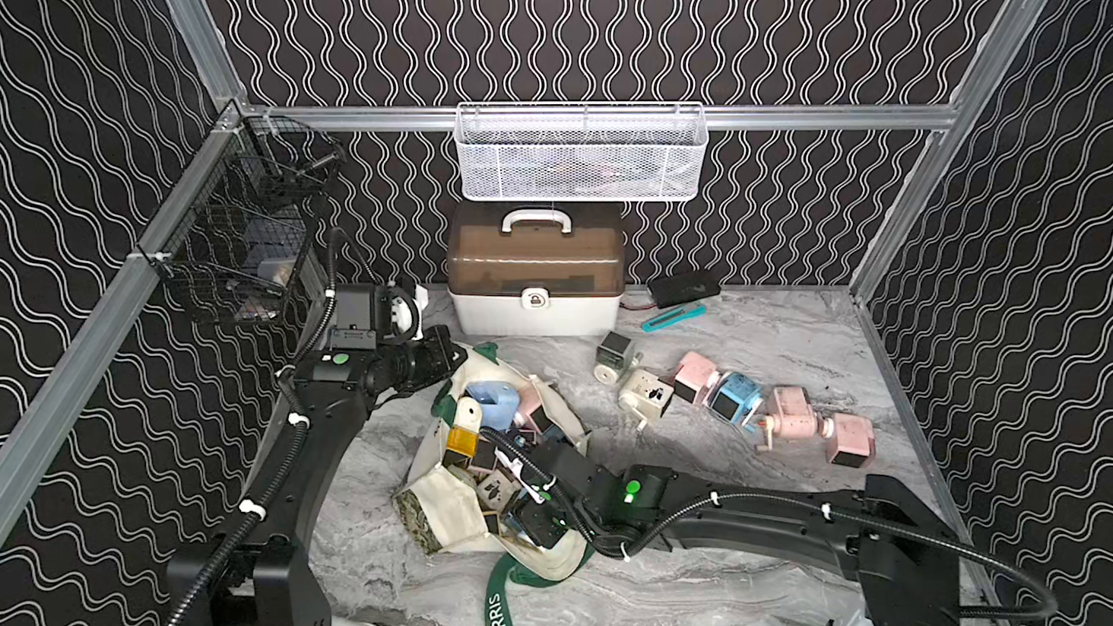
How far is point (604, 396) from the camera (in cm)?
105.3
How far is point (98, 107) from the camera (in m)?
0.67
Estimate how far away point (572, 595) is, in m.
0.84
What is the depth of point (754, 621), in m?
0.82
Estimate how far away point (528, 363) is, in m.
1.11
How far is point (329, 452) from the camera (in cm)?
52.0
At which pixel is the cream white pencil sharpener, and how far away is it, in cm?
(643, 395), 100.3 cm
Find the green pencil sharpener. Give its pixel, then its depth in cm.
(614, 353), 101.5 cm
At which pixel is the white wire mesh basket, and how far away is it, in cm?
(620, 150), 103.5 cm
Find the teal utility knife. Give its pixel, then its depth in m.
(667, 318), 1.170 m
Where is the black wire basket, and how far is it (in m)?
(233, 247), 0.953 m
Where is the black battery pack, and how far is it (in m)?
(676, 290), 1.201 m
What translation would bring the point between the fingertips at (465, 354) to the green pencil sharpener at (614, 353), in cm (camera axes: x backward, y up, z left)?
-18.1, 0.1, -23.6
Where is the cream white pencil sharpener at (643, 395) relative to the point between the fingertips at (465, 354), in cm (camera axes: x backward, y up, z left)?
-16.9, -7.3, -28.6
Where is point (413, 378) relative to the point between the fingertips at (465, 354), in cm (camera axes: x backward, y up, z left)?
11.6, -2.8, 4.6
